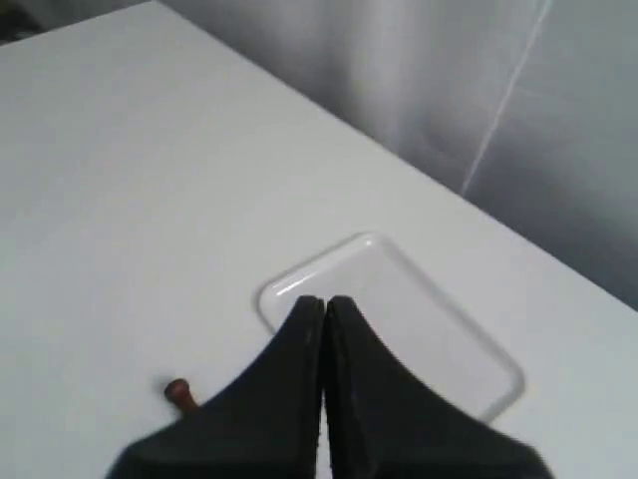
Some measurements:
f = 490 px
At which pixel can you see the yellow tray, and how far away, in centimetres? not in the image
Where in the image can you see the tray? (419, 310)
